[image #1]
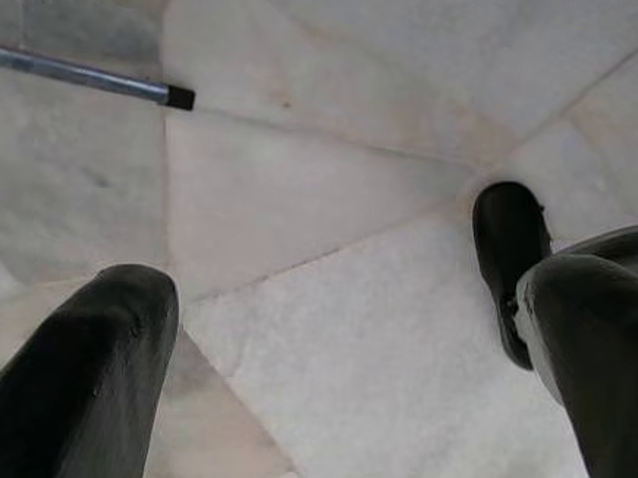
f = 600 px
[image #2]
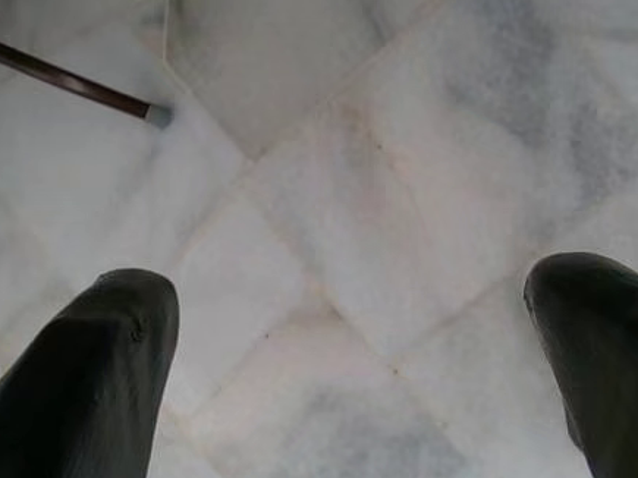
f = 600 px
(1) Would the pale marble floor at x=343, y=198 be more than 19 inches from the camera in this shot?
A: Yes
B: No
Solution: A
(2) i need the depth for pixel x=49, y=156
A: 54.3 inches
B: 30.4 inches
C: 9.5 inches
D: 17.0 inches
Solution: B
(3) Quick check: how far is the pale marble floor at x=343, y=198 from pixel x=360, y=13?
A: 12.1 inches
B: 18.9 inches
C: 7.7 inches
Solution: C
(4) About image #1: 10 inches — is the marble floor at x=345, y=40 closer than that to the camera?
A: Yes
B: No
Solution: B
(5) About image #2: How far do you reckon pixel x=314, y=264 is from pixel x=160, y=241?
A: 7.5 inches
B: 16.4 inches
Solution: A
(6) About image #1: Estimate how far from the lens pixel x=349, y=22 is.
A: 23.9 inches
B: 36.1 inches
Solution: A
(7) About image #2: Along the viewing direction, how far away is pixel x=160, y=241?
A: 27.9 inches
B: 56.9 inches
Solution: A
